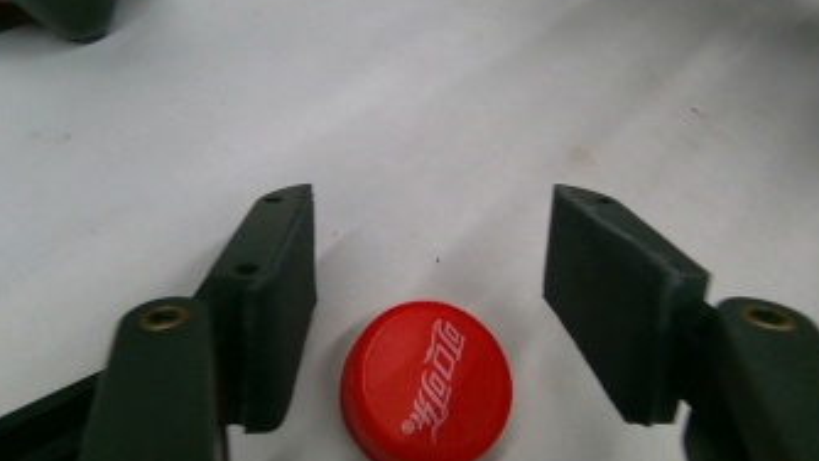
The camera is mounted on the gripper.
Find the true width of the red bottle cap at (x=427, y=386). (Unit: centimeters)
3.1 centimeters
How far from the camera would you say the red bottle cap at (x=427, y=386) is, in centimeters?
9.4 centimeters
